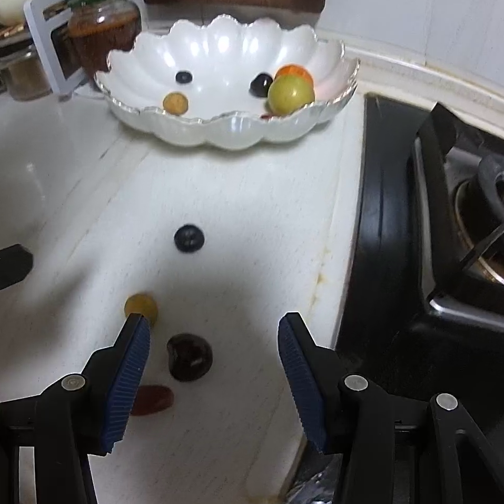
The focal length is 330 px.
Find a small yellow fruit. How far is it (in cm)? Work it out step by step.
Position in the image: (143, 304)
Endpoints: (126, 301), (158, 313)
Apparent size = sqrt((158 - 126)^2 + (313 - 301)^2) = 34 px
Real size ≈ 2.2 cm
Distance = focal length * real size / apparent size = 330 * 2.2 / 34 = 21.4 cm
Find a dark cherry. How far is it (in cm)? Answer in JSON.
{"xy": [189, 354], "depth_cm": 17.3}
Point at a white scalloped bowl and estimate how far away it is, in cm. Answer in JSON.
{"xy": [225, 52], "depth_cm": 40.2}
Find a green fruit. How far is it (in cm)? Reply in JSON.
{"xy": [289, 92], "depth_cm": 28.7}
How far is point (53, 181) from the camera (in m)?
0.31
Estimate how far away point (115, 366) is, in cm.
8.2
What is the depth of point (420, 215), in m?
0.23
